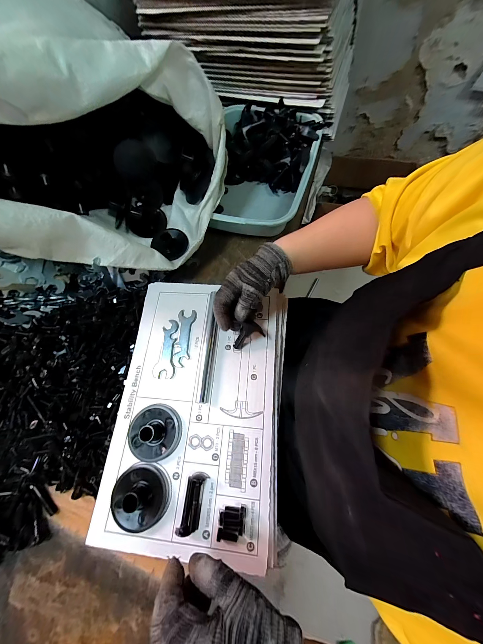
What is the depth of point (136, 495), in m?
0.273
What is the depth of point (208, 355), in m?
0.356
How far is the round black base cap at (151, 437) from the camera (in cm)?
31.2
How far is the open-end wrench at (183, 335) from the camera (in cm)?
37.1
